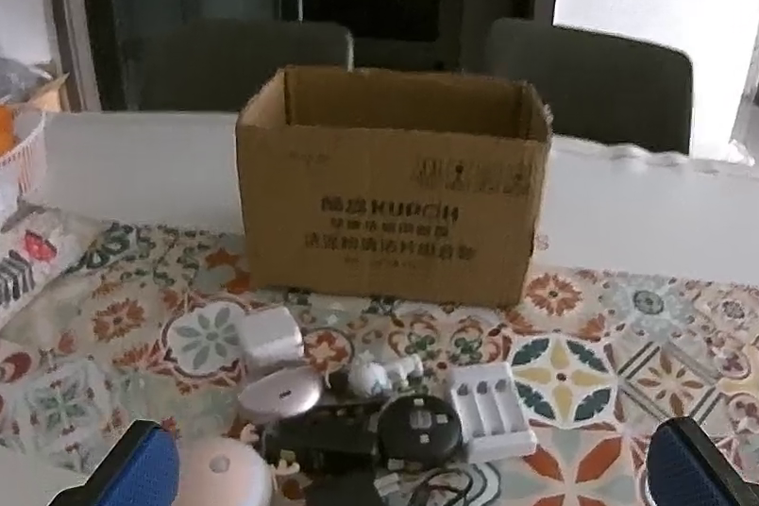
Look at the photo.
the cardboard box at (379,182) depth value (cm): 41.4
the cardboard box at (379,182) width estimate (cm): 22.3
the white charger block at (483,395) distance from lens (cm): 40.5
